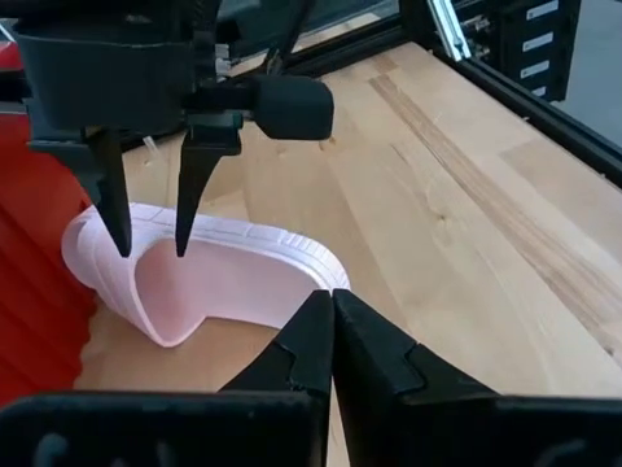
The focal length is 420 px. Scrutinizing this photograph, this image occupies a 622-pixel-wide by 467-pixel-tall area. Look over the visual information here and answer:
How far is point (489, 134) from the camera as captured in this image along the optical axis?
419 millimetres

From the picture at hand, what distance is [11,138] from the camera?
32.3cm

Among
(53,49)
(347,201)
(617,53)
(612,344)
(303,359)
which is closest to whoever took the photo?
(303,359)

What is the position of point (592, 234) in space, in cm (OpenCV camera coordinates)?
(20.0, 0.1, 30.6)

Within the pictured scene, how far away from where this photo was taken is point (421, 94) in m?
0.511

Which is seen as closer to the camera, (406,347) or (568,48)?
(406,347)

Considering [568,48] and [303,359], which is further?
[568,48]

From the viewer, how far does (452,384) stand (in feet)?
0.202

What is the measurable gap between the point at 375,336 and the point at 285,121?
0.149 m

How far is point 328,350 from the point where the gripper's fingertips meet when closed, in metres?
0.038

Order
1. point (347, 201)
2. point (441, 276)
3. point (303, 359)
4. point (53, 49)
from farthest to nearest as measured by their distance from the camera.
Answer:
point (347, 201) > point (441, 276) > point (53, 49) > point (303, 359)

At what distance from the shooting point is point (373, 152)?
0.449m

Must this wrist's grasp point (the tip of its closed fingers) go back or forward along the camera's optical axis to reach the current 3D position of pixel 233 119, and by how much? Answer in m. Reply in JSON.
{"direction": "forward", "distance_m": 0.105}

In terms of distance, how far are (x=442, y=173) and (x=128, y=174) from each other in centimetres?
41.2

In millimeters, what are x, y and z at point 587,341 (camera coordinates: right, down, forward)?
(163, 64, 253)

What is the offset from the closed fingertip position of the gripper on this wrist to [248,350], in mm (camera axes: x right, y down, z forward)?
(-52, 67, 198)

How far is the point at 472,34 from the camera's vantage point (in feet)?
2.002

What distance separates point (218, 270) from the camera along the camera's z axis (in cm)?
28.9

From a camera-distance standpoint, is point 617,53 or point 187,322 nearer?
point 187,322

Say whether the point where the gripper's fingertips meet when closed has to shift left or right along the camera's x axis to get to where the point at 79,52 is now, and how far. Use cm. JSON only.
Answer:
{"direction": "left", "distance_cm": 8.0}

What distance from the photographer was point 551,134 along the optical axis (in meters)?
0.392

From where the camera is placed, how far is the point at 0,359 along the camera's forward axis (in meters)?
0.252

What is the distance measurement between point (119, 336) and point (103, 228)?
0.110 metres

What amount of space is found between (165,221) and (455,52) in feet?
1.401

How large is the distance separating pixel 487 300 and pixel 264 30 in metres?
0.728

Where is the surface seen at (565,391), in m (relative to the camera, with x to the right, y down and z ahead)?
(0.141, 0.087, 0.236)

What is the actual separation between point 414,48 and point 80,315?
549 mm
